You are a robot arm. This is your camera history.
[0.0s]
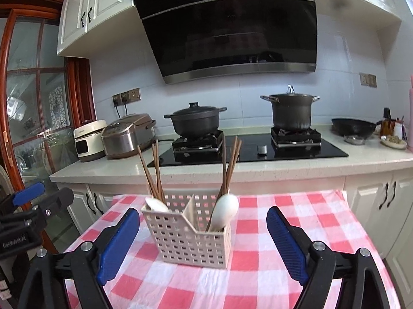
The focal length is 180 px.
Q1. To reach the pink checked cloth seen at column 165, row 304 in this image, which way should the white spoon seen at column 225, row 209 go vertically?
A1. down

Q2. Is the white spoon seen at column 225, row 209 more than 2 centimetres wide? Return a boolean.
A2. true

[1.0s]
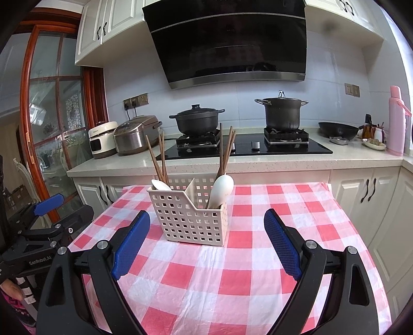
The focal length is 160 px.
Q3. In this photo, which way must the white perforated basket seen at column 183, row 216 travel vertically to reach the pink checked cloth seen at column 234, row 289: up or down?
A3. down

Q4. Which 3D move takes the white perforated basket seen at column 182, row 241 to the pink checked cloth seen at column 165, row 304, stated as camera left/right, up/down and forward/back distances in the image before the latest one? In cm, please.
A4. left 3.0 centimetres, down 11.0 centimetres, back 6.8 centimetres

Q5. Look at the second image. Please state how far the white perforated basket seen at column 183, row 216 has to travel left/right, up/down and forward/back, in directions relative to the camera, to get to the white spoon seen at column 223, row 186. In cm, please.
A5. right 7.7 centimetres, up 6.5 centimetres, back 2.8 centimetres

